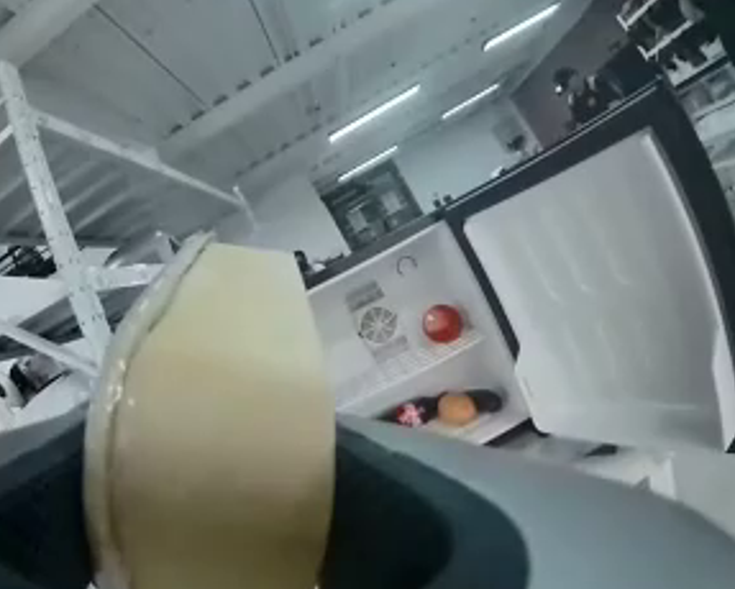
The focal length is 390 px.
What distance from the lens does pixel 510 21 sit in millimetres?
4362

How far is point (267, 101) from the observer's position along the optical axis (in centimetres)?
300.8

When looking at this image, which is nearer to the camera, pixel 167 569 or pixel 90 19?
pixel 167 569

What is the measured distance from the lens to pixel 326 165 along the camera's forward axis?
530.4cm

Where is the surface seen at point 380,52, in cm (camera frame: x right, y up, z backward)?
(27.5, 237.2, -354.5)

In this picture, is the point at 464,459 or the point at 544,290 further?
the point at 544,290

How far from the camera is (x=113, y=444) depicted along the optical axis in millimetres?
65

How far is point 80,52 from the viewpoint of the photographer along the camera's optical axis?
1.408 m

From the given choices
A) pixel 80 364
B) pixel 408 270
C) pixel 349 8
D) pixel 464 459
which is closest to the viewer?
pixel 464 459

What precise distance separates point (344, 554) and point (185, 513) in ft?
0.130

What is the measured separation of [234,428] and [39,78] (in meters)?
2.405

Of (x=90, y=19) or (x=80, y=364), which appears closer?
(x=80, y=364)

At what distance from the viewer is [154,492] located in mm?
70

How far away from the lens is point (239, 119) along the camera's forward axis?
301.9 centimetres

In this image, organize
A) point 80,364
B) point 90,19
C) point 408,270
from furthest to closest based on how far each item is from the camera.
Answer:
1. point 90,19
2. point 408,270
3. point 80,364

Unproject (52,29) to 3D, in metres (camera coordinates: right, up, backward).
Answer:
(-1.250, 1.129, -1.006)

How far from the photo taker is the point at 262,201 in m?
5.261

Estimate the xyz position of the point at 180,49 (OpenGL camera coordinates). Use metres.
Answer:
(-1.090, 1.566, -1.939)

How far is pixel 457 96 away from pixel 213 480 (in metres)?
6.084

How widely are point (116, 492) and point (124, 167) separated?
4.210 feet

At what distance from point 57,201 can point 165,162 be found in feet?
9.223

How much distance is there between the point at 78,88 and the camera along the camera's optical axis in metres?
1.638

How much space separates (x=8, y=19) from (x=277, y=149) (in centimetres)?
381.9
